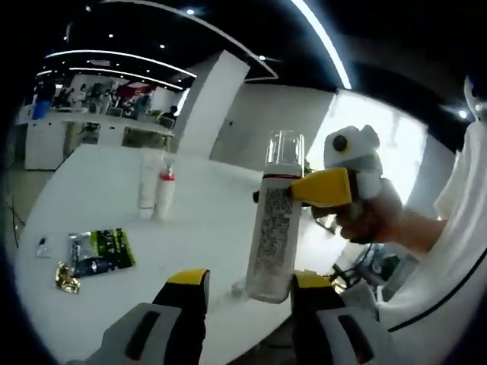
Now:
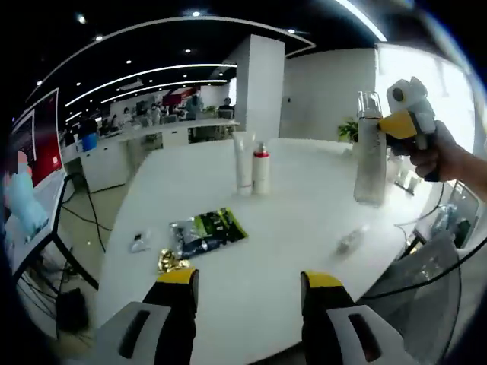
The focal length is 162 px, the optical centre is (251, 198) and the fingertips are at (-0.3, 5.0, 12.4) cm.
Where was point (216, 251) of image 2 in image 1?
[104, 275]
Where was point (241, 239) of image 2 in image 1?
[128, 267]
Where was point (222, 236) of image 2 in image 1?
[112, 259]
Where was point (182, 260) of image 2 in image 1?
[74, 278]
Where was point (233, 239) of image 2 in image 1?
[121, 266]
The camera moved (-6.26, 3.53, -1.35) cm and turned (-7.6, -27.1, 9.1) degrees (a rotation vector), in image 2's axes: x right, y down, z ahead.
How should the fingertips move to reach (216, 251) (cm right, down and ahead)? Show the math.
Same point in image 1: (104, 275)
Lens distortion: too large to triangulate
Depth ≈ 29.8 cm
Right of the camera ≈ -6.8 cm
Down from the camera ≈ 10.3 cm
Offset = (right, down, depth) - fingertips = (-6.8, 10.3, 29.8) - (-0.3, 5.0, 12.4) = (-6.5, 5.3, 17.4) cm
Between the fingers? no
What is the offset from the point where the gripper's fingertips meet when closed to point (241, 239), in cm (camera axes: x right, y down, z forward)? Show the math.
Same point in image 1: (128, 267)
Lens distortion: too large to triangulate
Depth ≈ 32.8 cm
Right of the camera ≈ -2.0 cm
Down from the camera ≈ 8.7 cm
Offset = (right, down, depth) - fingertips = (-2.0, 8.7, 32.8) - (-0.3, 5.0, 12.4) = (-1.7, 3.7, 20.4) cm
Between the fingers? no
